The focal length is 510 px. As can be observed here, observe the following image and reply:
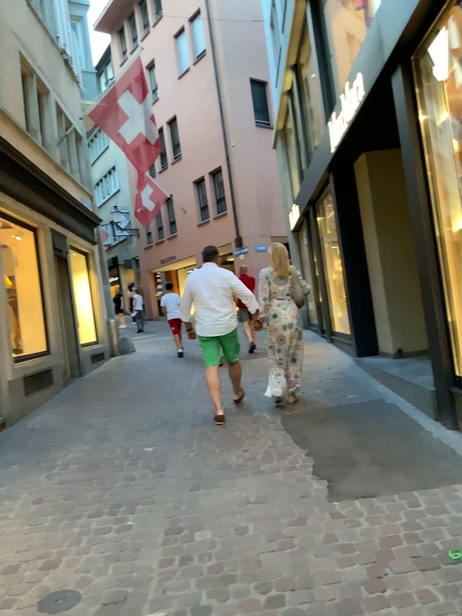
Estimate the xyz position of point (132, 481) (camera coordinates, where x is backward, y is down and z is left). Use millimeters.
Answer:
(-3734, 1314, 712)

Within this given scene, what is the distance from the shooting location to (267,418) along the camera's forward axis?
490cm

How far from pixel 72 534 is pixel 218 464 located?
48.1 inches

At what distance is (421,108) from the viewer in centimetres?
391

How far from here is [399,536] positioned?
2473 mm

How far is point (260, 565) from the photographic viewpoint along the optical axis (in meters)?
2.42

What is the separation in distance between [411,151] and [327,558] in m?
2.98

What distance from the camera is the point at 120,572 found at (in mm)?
2537

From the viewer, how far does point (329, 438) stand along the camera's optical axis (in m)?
4.07

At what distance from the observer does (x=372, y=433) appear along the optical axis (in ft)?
13.2

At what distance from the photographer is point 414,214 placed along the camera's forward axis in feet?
12.8

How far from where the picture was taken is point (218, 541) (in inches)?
106

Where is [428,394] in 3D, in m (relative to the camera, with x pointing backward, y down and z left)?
(-4.15, 0.76, -1.61)

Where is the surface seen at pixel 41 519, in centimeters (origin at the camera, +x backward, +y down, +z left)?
(-322, 138, 119)

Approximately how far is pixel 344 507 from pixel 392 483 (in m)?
0.40
